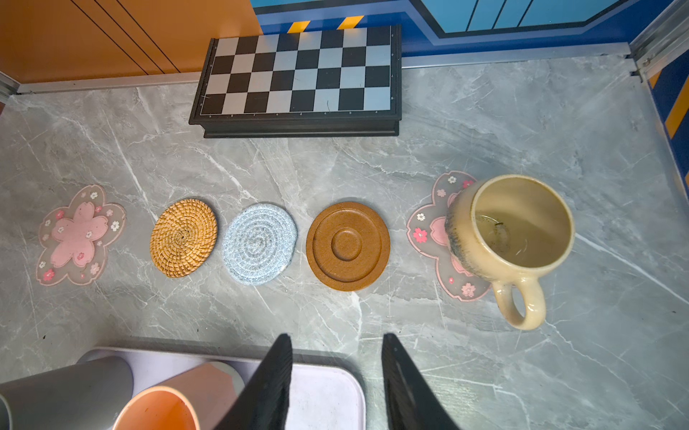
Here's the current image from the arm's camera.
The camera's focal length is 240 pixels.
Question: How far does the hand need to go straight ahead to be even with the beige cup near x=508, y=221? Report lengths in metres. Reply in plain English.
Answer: Along the tool axis, the beige cup near x=508, y=221 sits beyond the tool tip by 0.185 m.

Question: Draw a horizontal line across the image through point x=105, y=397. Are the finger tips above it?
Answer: Yes.

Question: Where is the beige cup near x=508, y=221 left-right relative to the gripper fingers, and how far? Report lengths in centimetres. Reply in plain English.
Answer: The lateral move that lines the hand up with the beige cup near x=508, y=221 is 20.7 cm right.

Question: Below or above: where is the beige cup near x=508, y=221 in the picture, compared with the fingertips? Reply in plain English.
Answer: In the picture, the beige cup near x=508, y=221 is above the fingertips.

